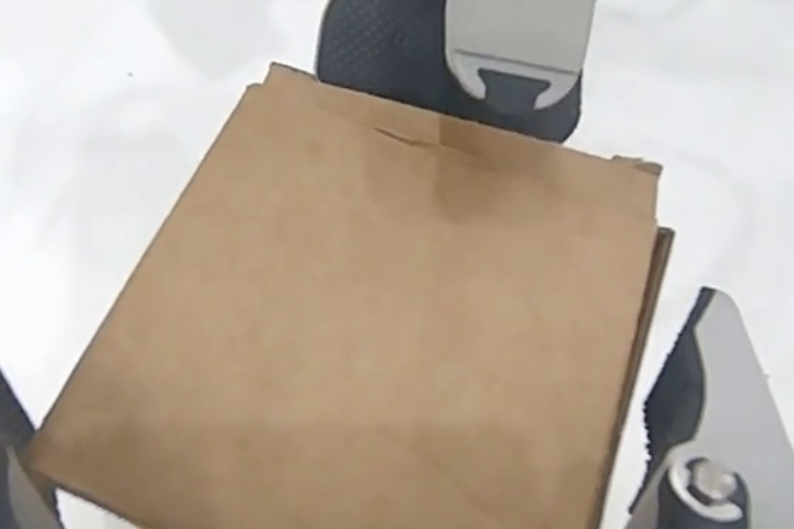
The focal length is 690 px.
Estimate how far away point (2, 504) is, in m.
0.074
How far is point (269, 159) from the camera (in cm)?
12.4
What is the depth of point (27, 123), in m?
0.227
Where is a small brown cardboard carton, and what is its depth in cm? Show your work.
Position in the image: (357, 353)
Edges: (117, 301), (618, 433)
Apparent size = √((618 − 117)² + (433 − 301)²) = 518 px
Physical size ≈ 8.2 cm
Depth = focal length × physical size / apparent size = 690 × 8.2 / 518 = 10.9 cm
